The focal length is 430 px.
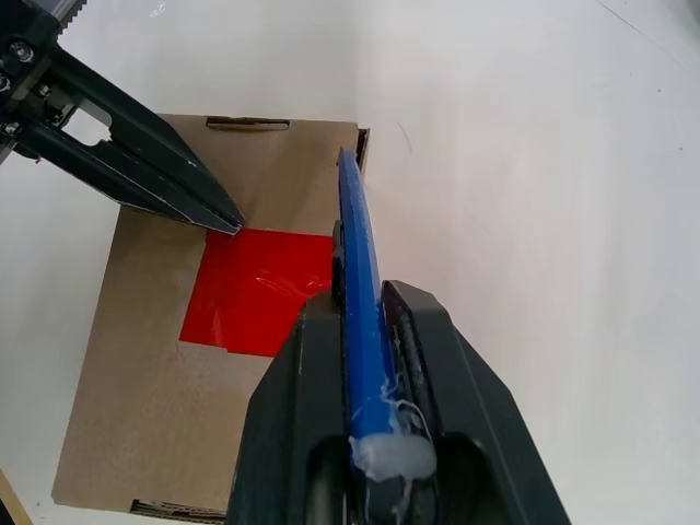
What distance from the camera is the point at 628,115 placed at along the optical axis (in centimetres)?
21.7

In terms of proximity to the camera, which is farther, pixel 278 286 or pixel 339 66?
pixel 339 66

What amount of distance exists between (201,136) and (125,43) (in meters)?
0.14

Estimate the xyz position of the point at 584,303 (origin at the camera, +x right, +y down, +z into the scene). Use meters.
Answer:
(0.112, 0.019, 0.197)

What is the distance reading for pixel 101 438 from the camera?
0.14 meters

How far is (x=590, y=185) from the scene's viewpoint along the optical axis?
0.21 m

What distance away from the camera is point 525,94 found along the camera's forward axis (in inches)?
8.86

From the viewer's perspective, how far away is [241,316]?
151 mm

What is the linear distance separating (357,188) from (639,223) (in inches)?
6.52

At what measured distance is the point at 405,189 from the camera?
0.720ft

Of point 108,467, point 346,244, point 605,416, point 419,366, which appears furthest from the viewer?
point 605,416

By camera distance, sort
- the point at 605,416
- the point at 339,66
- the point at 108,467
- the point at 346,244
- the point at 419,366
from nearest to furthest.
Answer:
the point at 419,366 < the point at 346,244 < the point at 108,467 < the point at 605,416 < the point at 339,66

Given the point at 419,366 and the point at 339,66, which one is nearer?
the point at 419,366

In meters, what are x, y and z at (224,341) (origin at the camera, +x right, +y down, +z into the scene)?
(-0.041, 0.028, 0.149)

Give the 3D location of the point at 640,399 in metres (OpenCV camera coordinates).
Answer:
(0.130, 0.060, 0.185)

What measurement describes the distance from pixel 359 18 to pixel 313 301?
22.3 cm

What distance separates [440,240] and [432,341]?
14.8 centimetres

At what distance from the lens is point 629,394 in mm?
186

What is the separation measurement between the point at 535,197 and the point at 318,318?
17.5 centimetres

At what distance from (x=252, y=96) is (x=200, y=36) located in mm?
56

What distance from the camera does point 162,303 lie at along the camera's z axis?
15.6cm

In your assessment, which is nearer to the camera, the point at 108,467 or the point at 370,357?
the point at 370,357

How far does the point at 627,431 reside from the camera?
7.19 inches
